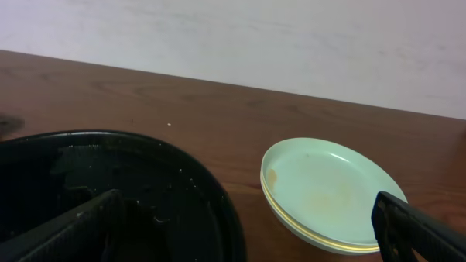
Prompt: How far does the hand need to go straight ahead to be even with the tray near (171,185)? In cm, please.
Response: Around 18.8 centimetres forward.

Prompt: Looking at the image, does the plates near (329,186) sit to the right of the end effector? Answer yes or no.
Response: Yes.

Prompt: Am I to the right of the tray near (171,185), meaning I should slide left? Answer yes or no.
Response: Yes.

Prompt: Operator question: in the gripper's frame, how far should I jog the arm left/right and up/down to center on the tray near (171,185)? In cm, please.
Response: The alignment correction needed for the tray near (171,185) in the gripper's own frame is 9.7 centimetres left and 13.9 centimetres down.

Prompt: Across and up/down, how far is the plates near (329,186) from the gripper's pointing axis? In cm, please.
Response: Move the gripper 11.9 centimetres right and 16.3 centimetres down.

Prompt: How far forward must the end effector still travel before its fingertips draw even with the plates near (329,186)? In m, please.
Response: 0.217 metres from the fingertips.

